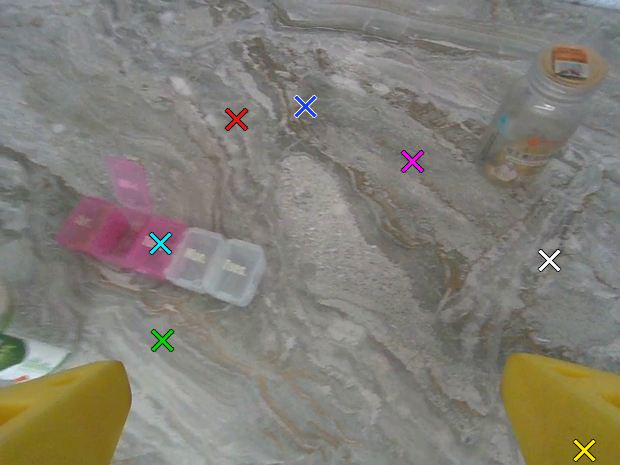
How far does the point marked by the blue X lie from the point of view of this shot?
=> 34.0 cm.
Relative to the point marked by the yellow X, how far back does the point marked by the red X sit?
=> 26.6 cm.
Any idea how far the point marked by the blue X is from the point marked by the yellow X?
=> 31.7 cm.
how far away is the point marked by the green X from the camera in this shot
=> 24.6 cm.
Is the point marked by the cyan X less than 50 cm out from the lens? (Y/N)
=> Y.
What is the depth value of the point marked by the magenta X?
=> 30.8 cm.
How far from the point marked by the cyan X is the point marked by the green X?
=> 6.4 cm.
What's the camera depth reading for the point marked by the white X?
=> 26.5 cm.
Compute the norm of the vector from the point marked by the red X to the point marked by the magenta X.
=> 15.6 cm.
